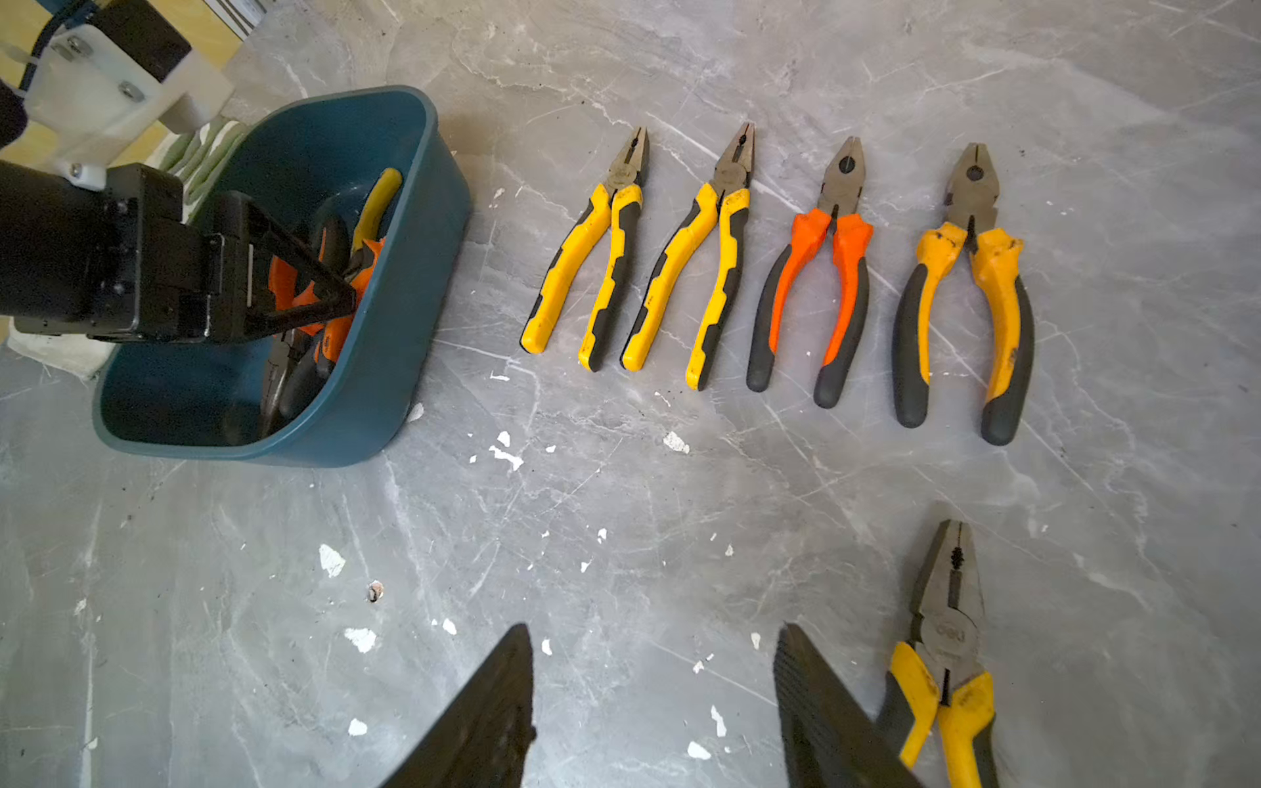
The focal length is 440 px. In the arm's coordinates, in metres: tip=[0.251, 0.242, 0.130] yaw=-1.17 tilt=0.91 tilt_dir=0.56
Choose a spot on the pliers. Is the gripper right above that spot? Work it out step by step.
Pliers: at (969, 231)
Going straight down, the gripper lands at: (699, 631)
Error right in the picture ≈ 0.156 m
Error up in the picture ≈ 0.185 m
Picture right, in the arm's axes = (cos(yaw), sin(yaw)) = (cos(-1.17), sin(-1.17)) = (0.390, -0.921)
Picture up, in the arm's axes = (-sin(yaw), cos(yaw)) = (0.921, 0.390)
Move = error right * picture right + error up * picture up = 0.156 * (0.390, -0.921) + 0.185 * (0.921, 0.390) = (0.231, -0.072) m
Goal = tip + move = (0.251, 0.242) + (0.231, -0.072) = (0.482, 0.170) m
Length of the move = sqrt(0.231^2 + (-0.072)^2) = 0.242 m
Lined up (within 0.02 m)? 0.242 >= 0.02, so no
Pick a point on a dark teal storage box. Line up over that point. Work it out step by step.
Dark teal storage box: at (177, 395)
Going straight down, the gripper lands at: (699, 631)
Error right in the picture ≈ -0.309 m
Error up in the picture ≈ 0.117 m
Picture right, in the arm's axes = (cos(yaw), sin(yaw)) = (cos(-1.17), sin(-1.17)) = (0.390, -0.921)
Picture up, in the arm's axes = (-sin(yaw), cos(yaw)) = (0.921, 0.390)
Move = error right * picture right + error up * picture up = -0.309 * (0.390, -0.921) + 0.117 * (0.921, 0.390) = (-0.013, 0.330) m
Goal = tip + move = (0.251, 0.242) + (-0.013, 0.330) = (0.238, 0.572) m
Length of the move = sqrt((-0.013)^2 + 0.330^2) = 0.330 m
Lined up before moving (within 0.02 m)? 0.330 >= 0.02, so no
